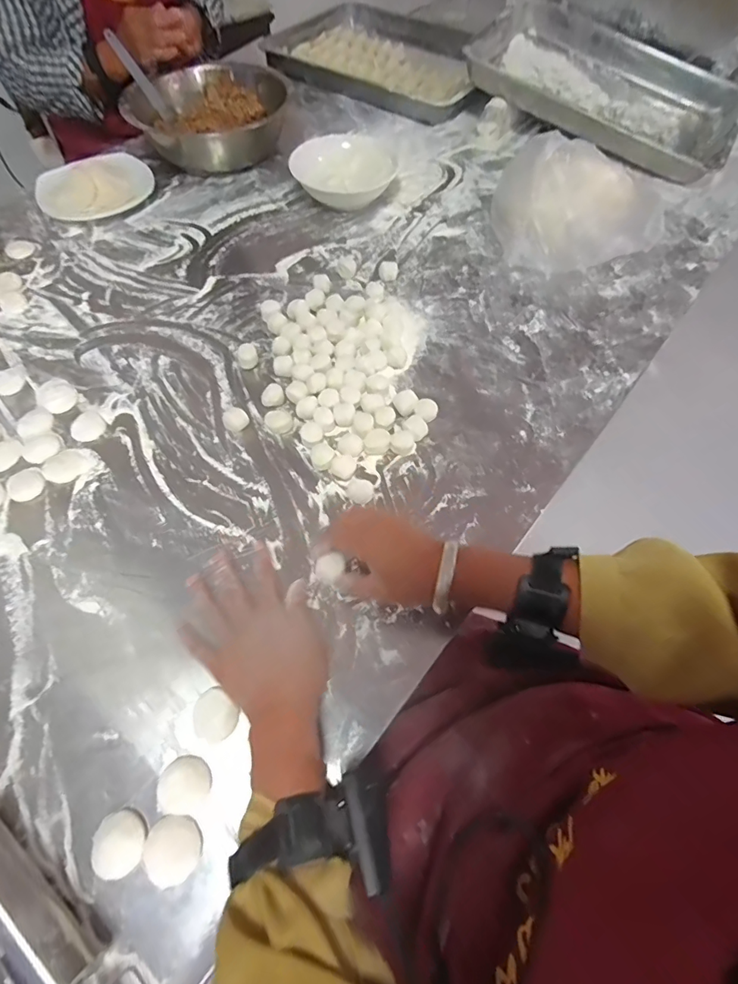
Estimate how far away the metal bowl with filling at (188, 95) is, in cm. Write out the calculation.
Endpoints: (119, 111), (285, 111)
Physical size ≈ 28.6 cm
Size in the image = 285 - 119 = 166 px
Focal length ≈ 450 px
Distance = focal length × physical size / size in the image = 450 × 28.6 / 166 = 77.5 cm
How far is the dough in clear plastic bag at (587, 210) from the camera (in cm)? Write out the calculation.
Endpoints: (491, 206), (663, 206)
Physical size ≈ 24.9 cm
Size in the image = 663 - 491 = 172 px
Distance = focal length × physical size / size in the image = 450 × 24.9 / 172 = 65.1 cm
